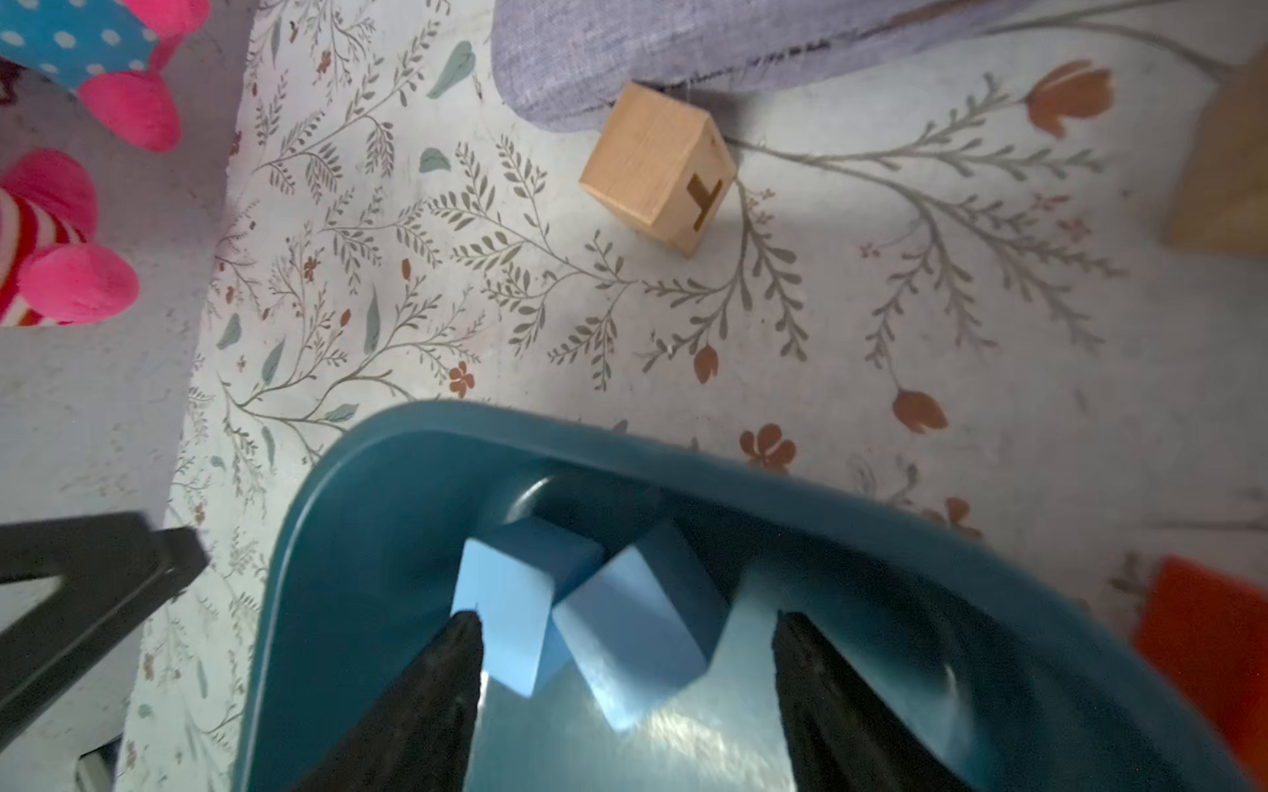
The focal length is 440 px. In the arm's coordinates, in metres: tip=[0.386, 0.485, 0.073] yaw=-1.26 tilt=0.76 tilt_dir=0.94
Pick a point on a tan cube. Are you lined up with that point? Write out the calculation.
Tan cube: at (658, 171)
Going straight down, the gripper lands at: (661, 619)
Error right in the picture ≈ 0.001 m
Error up in the picture ≈ 0.107 m
Picture right, in the arm's axes = (cos(yaw), sin(yaw)) = (cos(-1.26), sin(-1.26)) = (0.306, -0.952)
Picture up, in the arm's axes = (-sin(yaw), cos(yaw)) = (0.952, 0.306)
Move = error right * picture right + error up * picture up = 0.001 * (0.306, -0.952) + 0.107 * (0.952, 0.306) = (0.102, 0.032) m
New position = tip + move = (0.386, 0.485) + (0.102, 0.032) = (0.488, 0.517) m
Length of the move = sqrt(0.102^2 + 0.032^2) = 0.107 m
Lined up (within 0.02 m)? 0.107 >= 0.02, so no
